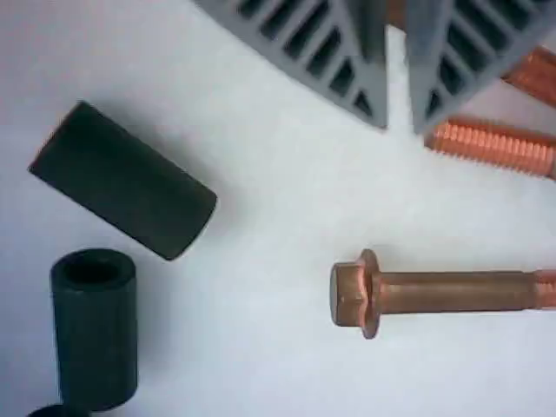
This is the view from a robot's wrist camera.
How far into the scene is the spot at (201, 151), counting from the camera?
Approximately 0.205 meters

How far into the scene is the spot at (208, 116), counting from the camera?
Approximately 0.214 meters

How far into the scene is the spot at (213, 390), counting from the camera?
Approximately 0.157 meters

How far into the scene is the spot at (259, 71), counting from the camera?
Approximately 0.226 meters

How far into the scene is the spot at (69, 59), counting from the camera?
Approximately 0.211 meters

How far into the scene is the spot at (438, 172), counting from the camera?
Approximately 0.201 meters

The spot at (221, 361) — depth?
Approximately 0.161 meters

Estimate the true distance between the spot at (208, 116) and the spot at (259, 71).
Approximately 0.041 meters

